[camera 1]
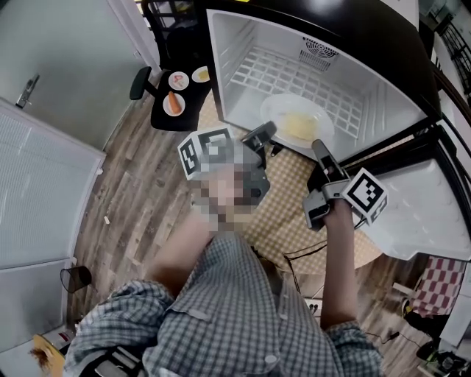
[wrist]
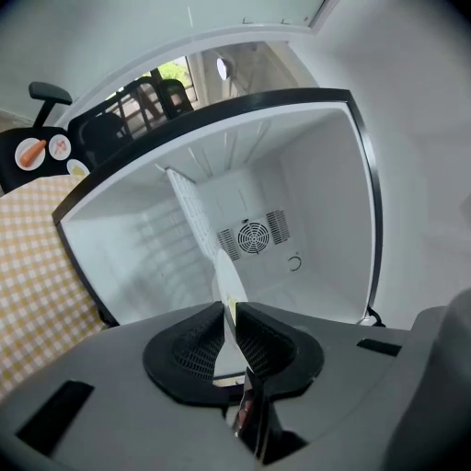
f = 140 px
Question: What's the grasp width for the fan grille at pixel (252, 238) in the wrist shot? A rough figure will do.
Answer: around 81 mm

